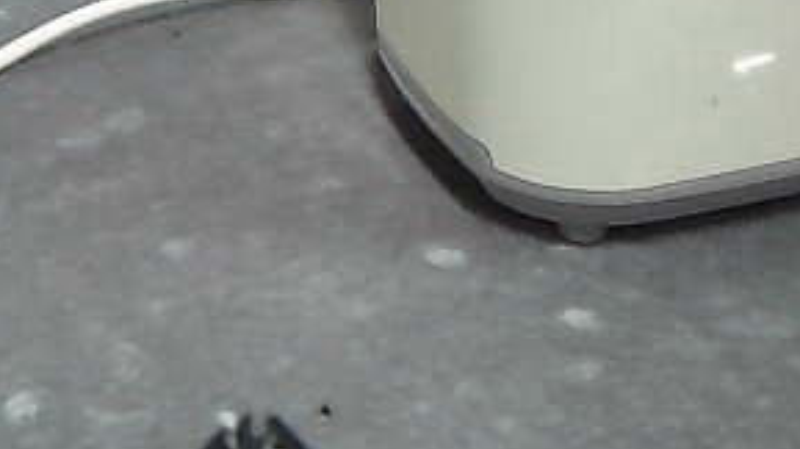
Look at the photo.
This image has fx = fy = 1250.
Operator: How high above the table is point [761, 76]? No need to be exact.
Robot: Around 5cm.
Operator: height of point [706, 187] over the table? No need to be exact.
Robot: Around 2cm.
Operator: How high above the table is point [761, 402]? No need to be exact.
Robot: Around 0cm.
